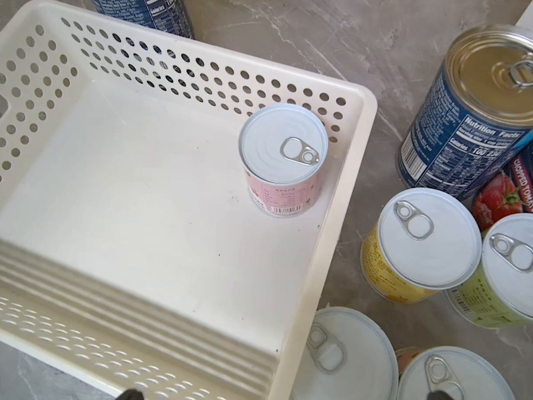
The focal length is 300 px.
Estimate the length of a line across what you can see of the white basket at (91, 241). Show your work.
Actual size ≈ 26.8 cm
Edge pixels: (49, 363), (152, 30)
Size in the image = √((152 - 49)² + (363 - 30)²) = 349 px
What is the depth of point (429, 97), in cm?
23.6
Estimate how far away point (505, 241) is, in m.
0.22
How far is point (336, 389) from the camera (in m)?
0.19
